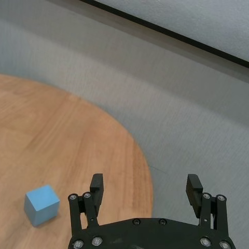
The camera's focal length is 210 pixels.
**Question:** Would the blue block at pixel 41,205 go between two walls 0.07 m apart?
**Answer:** Yes

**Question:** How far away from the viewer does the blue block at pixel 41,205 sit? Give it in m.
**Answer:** 0.239

